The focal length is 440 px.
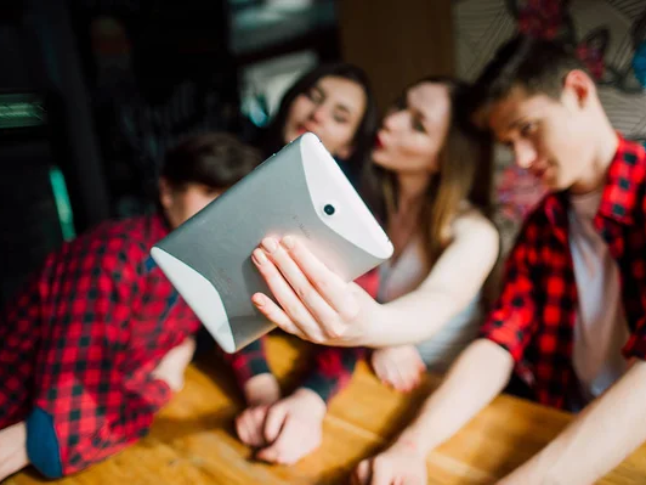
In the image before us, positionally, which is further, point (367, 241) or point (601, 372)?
point (601, 372)

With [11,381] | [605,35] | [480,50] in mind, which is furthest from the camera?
[480,50]

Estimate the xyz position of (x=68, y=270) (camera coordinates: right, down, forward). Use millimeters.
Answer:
(-403, 44, 705)

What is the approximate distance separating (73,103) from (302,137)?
139 centimetres

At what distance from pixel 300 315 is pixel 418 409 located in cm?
31

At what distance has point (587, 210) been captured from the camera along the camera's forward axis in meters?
0.70

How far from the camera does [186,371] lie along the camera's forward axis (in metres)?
0.81

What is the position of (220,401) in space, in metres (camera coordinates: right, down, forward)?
(-0.17, 0.26, 0.71)

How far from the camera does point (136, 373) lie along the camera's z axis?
76cm

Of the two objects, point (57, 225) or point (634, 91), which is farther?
point (57, 225)

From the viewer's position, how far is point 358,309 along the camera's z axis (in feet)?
1.44

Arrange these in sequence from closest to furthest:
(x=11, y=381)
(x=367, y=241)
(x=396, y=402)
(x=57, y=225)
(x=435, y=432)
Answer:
(x=367, y=241) → (x=435, y=432) → (x=396, y=402) → (x=11, y=381) → (x=57, y=225)

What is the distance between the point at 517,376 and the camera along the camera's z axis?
0.90m

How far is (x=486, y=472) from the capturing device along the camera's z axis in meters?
0.51

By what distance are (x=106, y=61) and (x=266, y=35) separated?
0.60 m

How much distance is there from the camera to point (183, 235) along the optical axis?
0.44 m

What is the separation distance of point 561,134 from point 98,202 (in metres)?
1.45

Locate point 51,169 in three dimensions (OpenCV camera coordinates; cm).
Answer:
(-83, -22, 136)

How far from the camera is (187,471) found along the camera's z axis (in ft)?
1.82

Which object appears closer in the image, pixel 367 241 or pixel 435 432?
pixel 367 241

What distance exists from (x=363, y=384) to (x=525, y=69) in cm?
56

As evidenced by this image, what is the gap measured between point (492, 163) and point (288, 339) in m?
0.54

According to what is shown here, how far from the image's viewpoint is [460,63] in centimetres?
114
